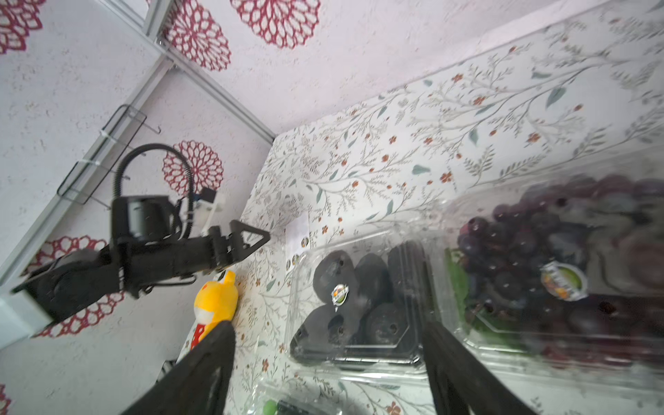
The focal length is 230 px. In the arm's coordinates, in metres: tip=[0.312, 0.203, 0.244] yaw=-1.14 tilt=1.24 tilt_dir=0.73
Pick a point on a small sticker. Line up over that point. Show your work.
Small sticker: at (563, 278)
Spot straight below the gripper: (479, 376)
Gap right in the image ~ 0.091 m
Gap up in the image ~ 0.044 m
Image right, in the arm's axes = (cos(yaw), sin(yaw)) = (cos(-1.14), sin(-1.14)) = (0.418, -0.909)
Image up, in the arm's axes = (-sin(yaw), cos(yaw)) = (0.909, 0.418)
Move = gap right * image right + gap up * image up = 0.091 * (0.418, -0.909) + 0.044 * (0.909, 0.418) = (0.078, -0.064) m
Goal = tip + move = (0.312, 0.203) + (0.078, -0.064) = (0.390, 0.139) m
Length of the move = sqrt(0.078**2 + (-0.064)**2) = 0.101 m
Lined up before the move (within 0.02 m)? 0.101 >= 0.02, so no
